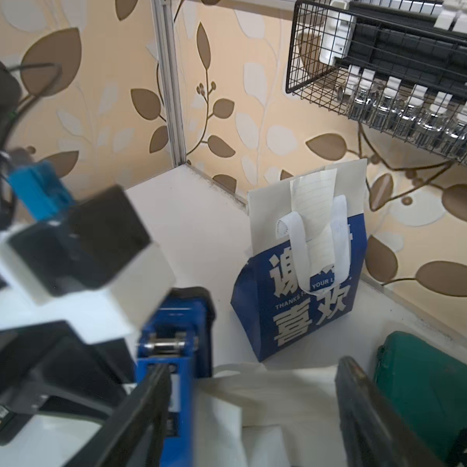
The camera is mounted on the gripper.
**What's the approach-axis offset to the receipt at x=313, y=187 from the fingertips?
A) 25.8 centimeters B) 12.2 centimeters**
A) 25.8 centimeters

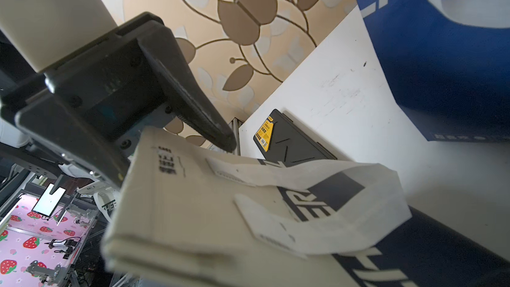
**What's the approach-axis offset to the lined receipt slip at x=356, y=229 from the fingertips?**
1.8 centimeters.

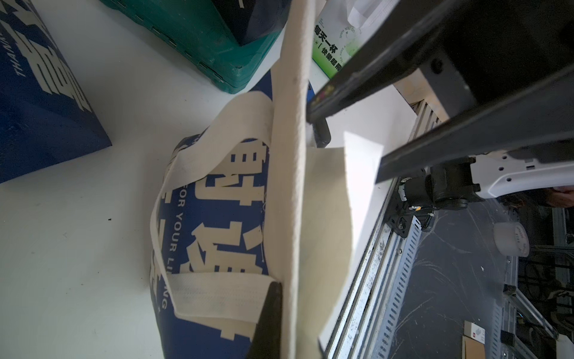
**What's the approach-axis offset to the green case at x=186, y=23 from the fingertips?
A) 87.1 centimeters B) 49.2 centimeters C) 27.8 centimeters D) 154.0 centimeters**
C) 27.8 centimeters

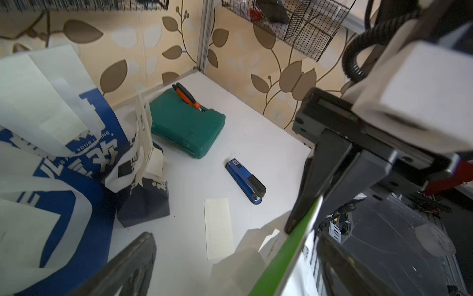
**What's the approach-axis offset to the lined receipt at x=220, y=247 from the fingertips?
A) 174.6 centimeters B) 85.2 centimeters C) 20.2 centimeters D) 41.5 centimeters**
C) 20.2 centimeters

